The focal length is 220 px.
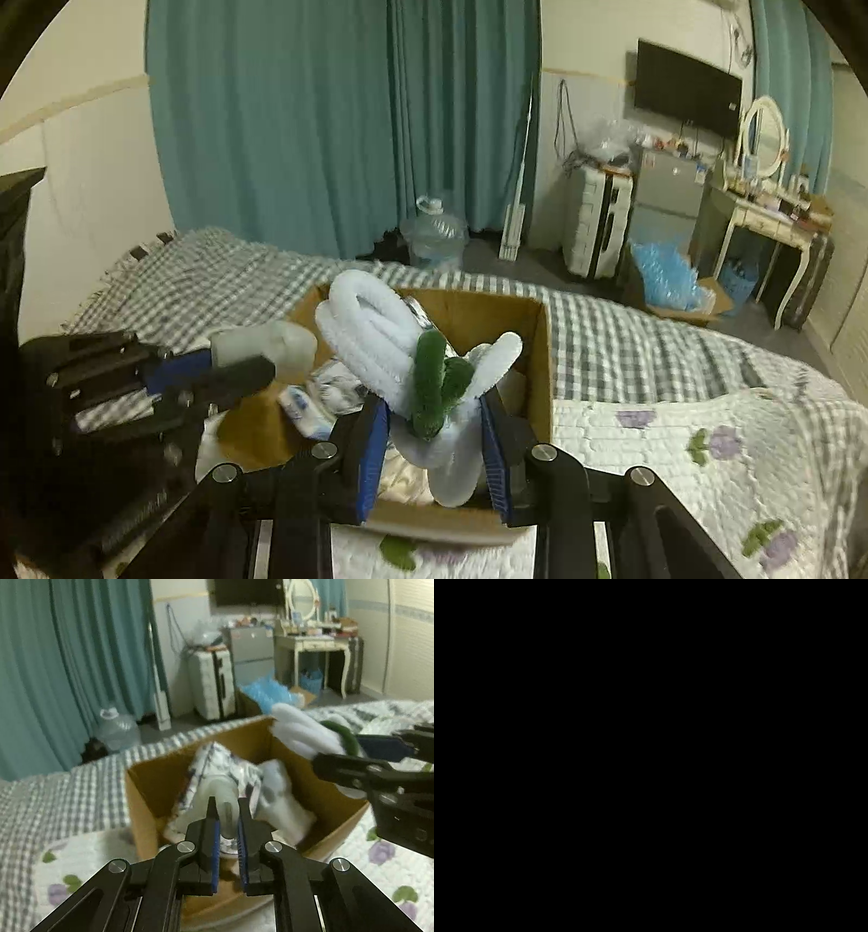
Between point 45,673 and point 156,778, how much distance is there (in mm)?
1623

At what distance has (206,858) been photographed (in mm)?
76

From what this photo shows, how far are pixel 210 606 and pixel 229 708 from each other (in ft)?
3.264

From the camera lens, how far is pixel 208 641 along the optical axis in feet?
5.154

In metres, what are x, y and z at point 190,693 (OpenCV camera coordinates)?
(-0.261, -0.604, 2.105)

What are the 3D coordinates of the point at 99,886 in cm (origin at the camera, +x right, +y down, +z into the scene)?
(-3.8, 4.2, 5.4)

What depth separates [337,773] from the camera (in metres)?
0.111

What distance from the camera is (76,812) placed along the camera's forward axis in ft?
1.055

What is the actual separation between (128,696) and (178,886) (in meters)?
2.165

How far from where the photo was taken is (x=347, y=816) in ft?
0.726

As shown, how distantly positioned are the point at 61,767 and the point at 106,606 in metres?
1.419

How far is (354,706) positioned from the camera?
0.540 metres

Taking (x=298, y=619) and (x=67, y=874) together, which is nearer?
(x=67, y=874)

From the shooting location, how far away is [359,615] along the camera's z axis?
1.836 m

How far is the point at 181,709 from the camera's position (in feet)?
7.107

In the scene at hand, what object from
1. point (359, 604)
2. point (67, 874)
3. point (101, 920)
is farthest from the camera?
point (359, 604)

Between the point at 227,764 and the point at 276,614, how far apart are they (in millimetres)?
2273

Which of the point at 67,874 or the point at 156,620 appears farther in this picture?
the point at 156,620

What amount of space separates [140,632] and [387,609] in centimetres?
261.3

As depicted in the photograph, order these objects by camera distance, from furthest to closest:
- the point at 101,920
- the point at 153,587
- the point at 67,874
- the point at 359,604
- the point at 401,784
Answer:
1. the point at 359,604
2. the point at 153,587
3. the point at 67,874
4. the point at 401,784
5. the point at 101,920

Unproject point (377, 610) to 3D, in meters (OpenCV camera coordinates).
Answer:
(1.801, -1.618, 1.575)

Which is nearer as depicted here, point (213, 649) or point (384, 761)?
point (384, 761)

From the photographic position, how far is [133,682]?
75.98 inches
